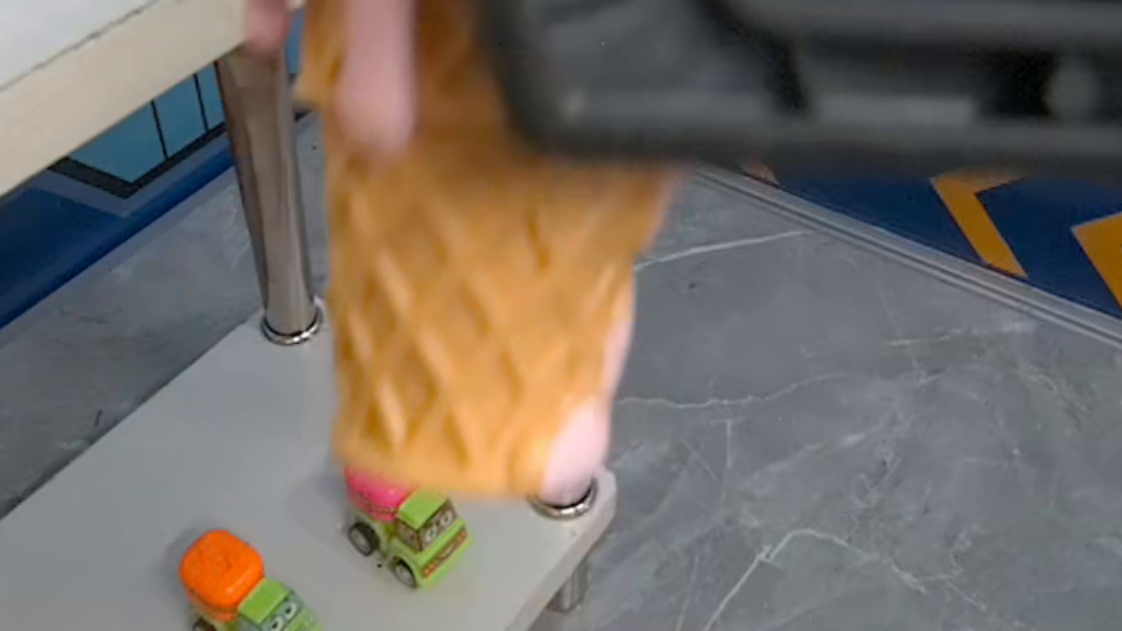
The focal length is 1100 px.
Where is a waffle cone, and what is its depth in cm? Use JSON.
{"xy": [485, 238], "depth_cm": 7.6}
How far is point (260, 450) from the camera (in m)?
0.48
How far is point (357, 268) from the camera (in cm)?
8.1
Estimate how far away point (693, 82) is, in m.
0.06
